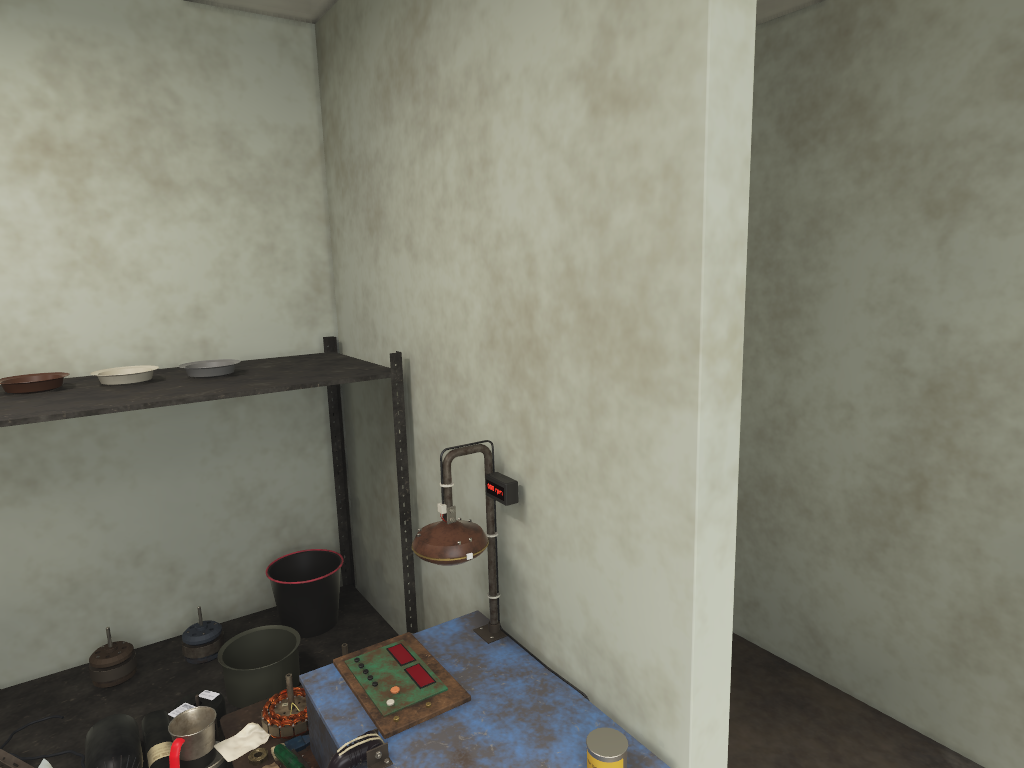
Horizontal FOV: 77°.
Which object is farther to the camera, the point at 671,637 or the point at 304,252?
the point at 304,252

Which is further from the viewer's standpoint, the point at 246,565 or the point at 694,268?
the point at 246,565

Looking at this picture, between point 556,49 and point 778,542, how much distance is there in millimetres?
2315

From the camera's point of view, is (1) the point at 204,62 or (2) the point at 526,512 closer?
(2) the point at 526,512

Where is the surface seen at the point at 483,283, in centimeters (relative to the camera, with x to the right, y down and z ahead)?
(-7.5, -26.4, 170.6)

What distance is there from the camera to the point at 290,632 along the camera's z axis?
7.320 feet

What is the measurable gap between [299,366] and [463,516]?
2.742 feet

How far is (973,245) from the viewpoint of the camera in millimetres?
2102

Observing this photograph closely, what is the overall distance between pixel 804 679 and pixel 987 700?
681 millimetres

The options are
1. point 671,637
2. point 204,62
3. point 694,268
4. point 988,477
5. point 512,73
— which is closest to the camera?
point 694,268

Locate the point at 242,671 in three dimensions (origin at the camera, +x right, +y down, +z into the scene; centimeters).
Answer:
(-84.2, 89.8, 202.8)

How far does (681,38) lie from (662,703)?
4.128ft

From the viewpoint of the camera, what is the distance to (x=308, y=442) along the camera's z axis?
2.704 metres

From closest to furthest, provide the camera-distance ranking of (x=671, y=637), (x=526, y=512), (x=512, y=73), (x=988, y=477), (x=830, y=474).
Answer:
(x=671, y=637)
(x=512, y=73)
(x=526, y=512)
(x=988, y=477)
(x=830, y=474)

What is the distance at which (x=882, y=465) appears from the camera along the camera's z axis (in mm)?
2434

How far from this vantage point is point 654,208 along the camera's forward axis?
1.184 meters

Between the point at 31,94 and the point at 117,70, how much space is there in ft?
0.877

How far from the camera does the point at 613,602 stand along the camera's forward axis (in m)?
1.422

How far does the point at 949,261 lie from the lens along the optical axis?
2165mm

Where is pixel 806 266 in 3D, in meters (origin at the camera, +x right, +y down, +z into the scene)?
(1.173, -0.468, 2.586)

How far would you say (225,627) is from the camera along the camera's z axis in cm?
255.0

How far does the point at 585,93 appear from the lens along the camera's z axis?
1297mm

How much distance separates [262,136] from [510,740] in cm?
220.5
